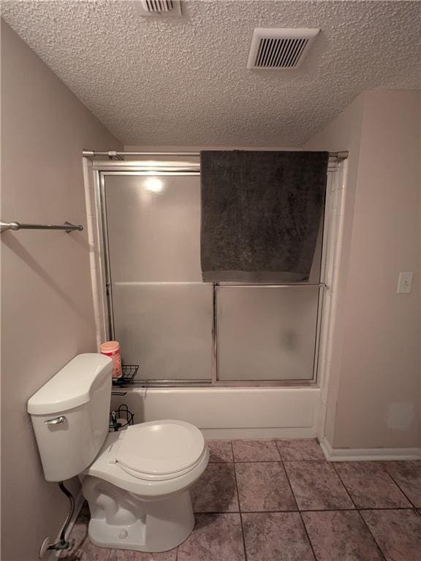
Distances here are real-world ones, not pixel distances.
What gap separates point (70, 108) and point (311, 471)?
2.37 m

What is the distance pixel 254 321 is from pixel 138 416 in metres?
0.99

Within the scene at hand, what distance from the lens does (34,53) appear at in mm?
996

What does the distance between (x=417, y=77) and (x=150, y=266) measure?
5.26 feet

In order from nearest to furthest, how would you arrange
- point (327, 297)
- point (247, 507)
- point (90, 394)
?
point (90, 394) < point (247, 507) < point (327, 297)

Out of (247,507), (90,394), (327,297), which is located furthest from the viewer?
(327,297)

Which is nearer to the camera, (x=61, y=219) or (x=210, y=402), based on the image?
(x=61, y=219)

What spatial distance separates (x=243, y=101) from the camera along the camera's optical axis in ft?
4.42

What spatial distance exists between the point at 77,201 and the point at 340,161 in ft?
4.79

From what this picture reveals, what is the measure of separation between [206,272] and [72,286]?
712mm

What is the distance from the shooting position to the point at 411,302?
1427 millimetres

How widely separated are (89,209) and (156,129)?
2.38 ft

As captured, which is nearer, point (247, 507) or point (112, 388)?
point (247, 507)

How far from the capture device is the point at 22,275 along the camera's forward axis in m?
0.94

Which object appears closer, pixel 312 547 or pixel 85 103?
pixel 312 547

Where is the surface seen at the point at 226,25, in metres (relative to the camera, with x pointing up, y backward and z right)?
(0.85, -0.86, 0.05)

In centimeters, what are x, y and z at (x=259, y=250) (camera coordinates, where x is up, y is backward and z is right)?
(17, -147, 28)

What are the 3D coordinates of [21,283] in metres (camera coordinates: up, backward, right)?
(-0.01, -0.93, -0.68)

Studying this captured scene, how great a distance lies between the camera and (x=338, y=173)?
4.89 ft

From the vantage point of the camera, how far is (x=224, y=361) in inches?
68.6

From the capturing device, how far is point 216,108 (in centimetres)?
141

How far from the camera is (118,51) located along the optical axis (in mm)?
975

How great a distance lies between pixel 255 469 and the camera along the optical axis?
5.05 feet
